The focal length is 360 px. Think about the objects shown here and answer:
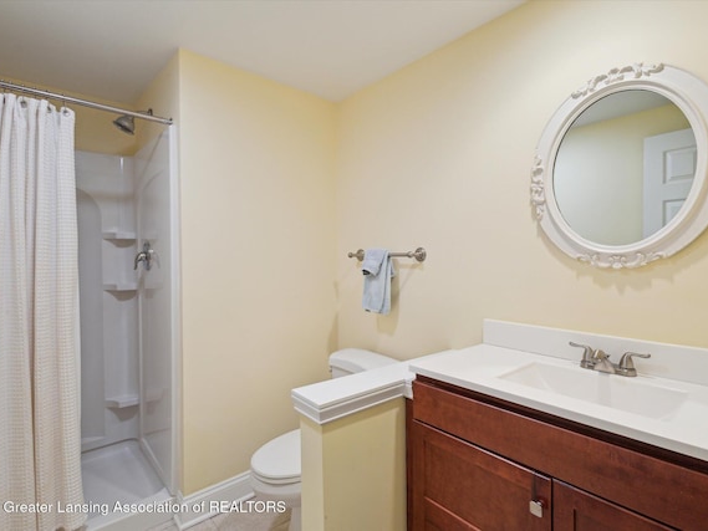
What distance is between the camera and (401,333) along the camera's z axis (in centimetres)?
201

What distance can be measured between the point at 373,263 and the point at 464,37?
1.17 m

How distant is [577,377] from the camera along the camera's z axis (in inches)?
47.9

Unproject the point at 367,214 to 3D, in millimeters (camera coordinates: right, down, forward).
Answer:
(86, -310, 2217)

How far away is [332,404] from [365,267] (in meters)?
0.97

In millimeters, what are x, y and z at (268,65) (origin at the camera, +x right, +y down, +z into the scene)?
(-459, -1077, 1971)

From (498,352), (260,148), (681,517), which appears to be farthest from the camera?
(260,148)

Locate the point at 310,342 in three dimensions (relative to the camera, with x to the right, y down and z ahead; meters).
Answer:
(-0.28, 0.50, 2.35)

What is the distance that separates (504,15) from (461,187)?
727mm

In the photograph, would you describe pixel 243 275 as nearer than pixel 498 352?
No

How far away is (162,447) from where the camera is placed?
6.90 ft

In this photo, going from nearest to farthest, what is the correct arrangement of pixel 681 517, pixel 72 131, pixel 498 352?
pixel 681 517 < pixel 498 352 < pixel 72 131

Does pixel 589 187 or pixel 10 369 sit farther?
pixel 10 369

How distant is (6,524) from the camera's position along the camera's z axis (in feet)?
4.95

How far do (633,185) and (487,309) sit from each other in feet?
2.31

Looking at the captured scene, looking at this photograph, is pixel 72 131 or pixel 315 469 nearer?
pixel 315 469

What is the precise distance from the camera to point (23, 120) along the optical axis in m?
1.60

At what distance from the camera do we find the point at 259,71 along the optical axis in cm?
204

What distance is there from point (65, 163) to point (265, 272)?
3.43 feet

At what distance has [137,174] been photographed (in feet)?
8.04

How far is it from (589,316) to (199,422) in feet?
6.07

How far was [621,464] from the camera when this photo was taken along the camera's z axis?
2.64 ft

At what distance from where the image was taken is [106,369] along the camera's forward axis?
2.52 metres
